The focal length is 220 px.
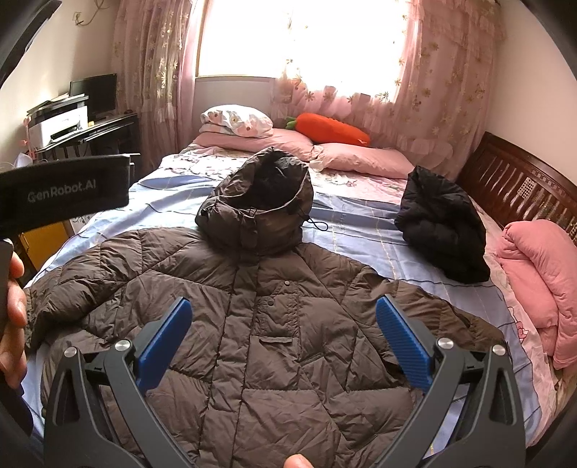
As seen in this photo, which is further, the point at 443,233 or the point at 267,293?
the point at 443,233

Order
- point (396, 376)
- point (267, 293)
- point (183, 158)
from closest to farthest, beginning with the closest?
point (396, 376)
point (267, 293)
point (183, 158)

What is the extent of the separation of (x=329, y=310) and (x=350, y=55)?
1454 mm

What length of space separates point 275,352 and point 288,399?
0.078 meters

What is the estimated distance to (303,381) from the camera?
0.259 metres

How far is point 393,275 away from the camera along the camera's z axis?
0.497 m

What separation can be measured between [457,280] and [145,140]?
195.1 cm

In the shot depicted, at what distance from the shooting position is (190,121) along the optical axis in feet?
4.347

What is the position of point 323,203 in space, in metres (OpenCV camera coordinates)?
(0.132, -0.109, 0.723)

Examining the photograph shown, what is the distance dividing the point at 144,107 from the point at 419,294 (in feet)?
6.088

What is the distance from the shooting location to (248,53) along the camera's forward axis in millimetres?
1098

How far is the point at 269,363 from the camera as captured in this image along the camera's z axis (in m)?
0.280

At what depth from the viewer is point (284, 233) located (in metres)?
0.454

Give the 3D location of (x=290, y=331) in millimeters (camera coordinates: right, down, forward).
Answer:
(9, 150, 324)

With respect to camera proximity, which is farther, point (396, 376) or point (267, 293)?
point (267, 293)

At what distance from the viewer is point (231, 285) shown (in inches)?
15.28

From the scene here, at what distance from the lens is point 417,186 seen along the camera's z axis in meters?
0.563

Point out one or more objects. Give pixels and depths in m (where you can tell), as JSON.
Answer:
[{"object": "pink quilt", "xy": [541, 281]}, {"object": "black folded jacket", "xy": [444, 223], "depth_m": 0.500}, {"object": "wooden headboard", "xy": [523, 187]}]
